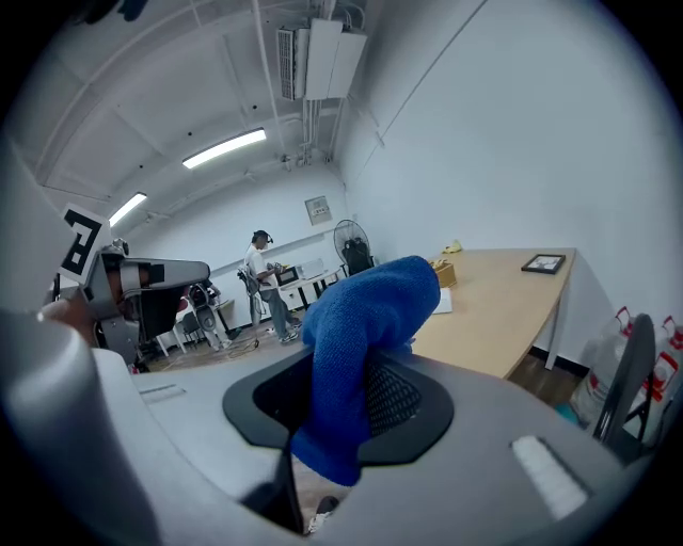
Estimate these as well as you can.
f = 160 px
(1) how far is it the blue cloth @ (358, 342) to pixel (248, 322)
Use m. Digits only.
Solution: 4.00
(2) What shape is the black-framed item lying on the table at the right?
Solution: Flat and rectangular
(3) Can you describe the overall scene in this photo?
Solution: A wide fisheye view shows a white-walled room with strip lights on the ceiling, with grey and black gripper parts in the foreground holding a cloth. A long table runs along the wall on the right, with large bottles near its end. In the background, a person stands near some tables and a big fan.
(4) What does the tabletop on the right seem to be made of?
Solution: It seems to be made of light-coloured wood or a wood-look board.
